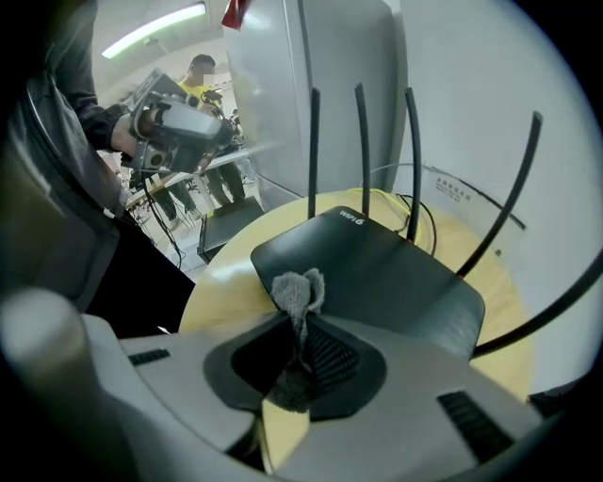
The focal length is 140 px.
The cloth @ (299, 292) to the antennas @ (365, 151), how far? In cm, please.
~19.5 cm
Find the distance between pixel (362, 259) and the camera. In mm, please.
Estimated at 150 mm.
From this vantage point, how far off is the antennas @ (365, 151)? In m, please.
It's 0.168 m away.
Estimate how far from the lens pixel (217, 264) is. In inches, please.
Roughly 8.8 in.
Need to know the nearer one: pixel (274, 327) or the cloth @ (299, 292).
Closer: pixel (274, 327)
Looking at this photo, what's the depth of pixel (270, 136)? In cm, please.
About 41.6 cm.
